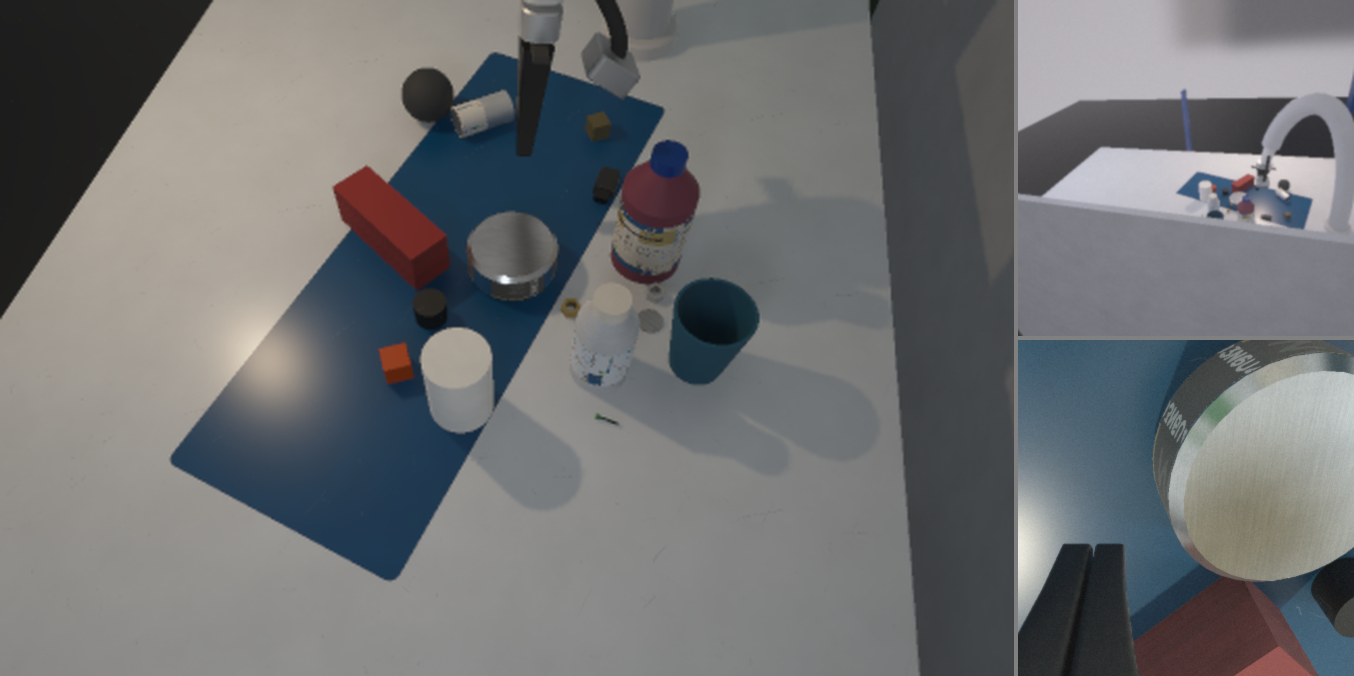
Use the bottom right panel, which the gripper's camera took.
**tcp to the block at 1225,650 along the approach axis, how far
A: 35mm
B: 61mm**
B: 61mm

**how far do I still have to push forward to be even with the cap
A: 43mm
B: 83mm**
B: 83mm

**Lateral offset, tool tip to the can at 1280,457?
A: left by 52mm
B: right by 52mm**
B: right by 52mm

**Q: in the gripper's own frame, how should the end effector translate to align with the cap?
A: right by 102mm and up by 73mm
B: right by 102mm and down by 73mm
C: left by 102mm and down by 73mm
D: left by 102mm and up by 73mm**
B: right by 102mm and down by 73mm

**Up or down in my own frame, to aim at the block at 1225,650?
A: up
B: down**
B: down

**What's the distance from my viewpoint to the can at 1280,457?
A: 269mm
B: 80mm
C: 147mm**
C: 147mm

